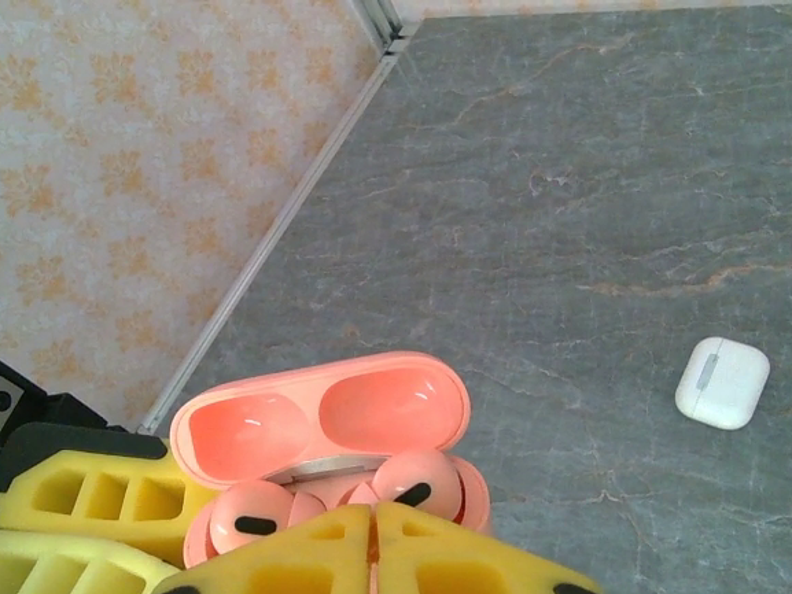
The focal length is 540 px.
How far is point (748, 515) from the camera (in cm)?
32.7
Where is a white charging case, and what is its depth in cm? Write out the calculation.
Position in the image: (721, 384)
Edge pixels: (706, 423), (738, 342)
Span in pixels = sqrt((738 - 706)**2 + (423 - 342)**2) = 87 px
Real span ~ 5.8 cm
Depth = focal length * real span / span in pixels = 540 * 5.8 / 87 = 36.0 cm
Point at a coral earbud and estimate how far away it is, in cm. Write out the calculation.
Position in the image: (419, 479)
Edge pixels: (380, 467), (461, 490)
Span in pixels = sqrt((461 - 380)**2 + (490 - 467)**2) = 84 px
Real span ~ 1.5 cm
Depth = focal length * real span / span in pixels = 540 * 1.5 / 84 = 9.6 cm
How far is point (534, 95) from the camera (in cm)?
56.2
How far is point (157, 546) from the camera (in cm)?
11.6
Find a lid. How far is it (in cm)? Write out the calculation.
Position in the image: (380, 405)
Edge pixels: (172, 448), (467, 394)
Span in pixels = sqrt((467 - 172)**2 + (448 - 394)**2) = 300 px
Real span ~ 6.1 cm
Depth = focal length * real span / span in pixels = 540 * 6.1 / 300 = 11.0 cm
